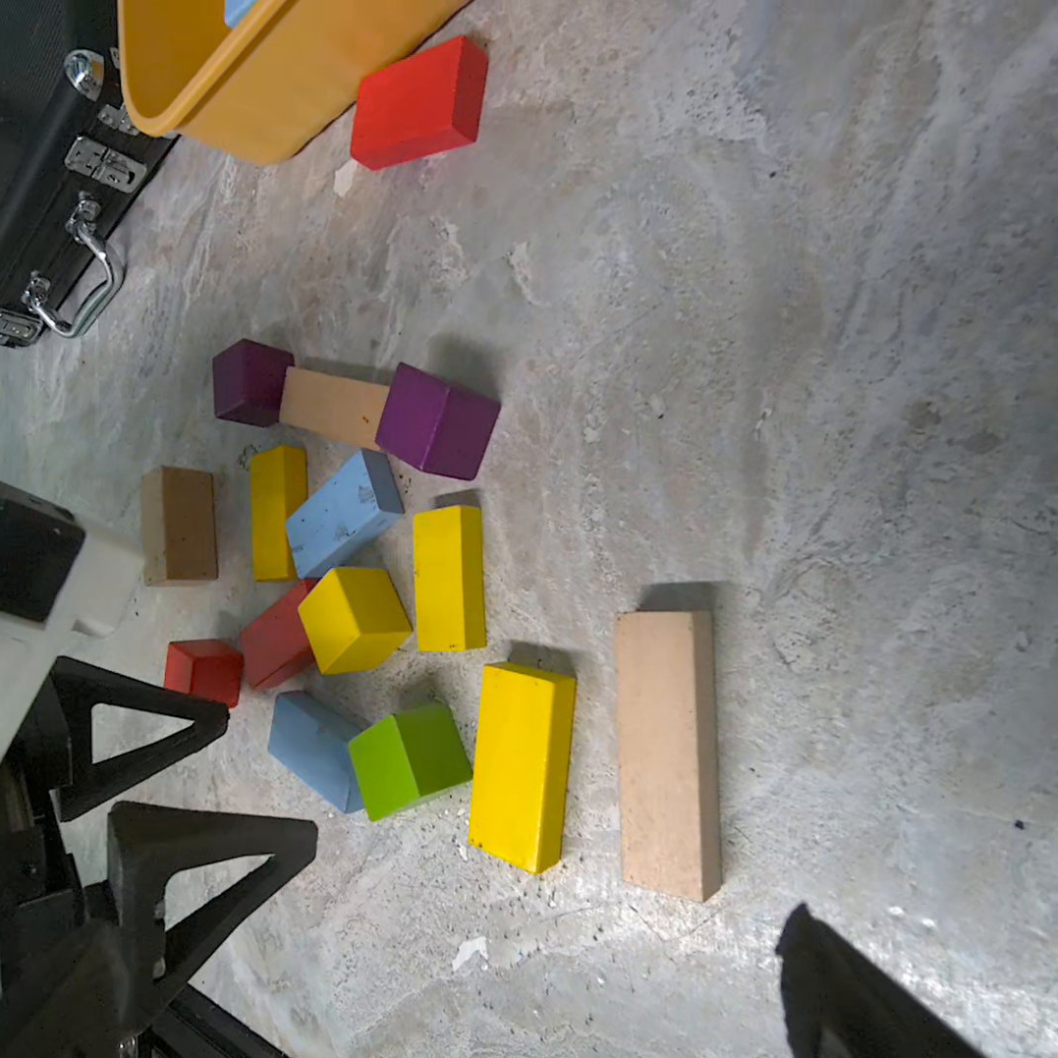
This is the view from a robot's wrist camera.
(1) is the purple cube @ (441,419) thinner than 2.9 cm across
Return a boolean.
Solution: false
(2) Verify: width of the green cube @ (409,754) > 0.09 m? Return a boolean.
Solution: false
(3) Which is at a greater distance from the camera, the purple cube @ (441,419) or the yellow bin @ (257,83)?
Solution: yellow bin
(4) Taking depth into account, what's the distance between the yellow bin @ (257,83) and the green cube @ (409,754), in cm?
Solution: 26.4
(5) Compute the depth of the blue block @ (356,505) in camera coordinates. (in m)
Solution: 0.279
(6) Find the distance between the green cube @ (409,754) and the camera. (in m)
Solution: 0.237
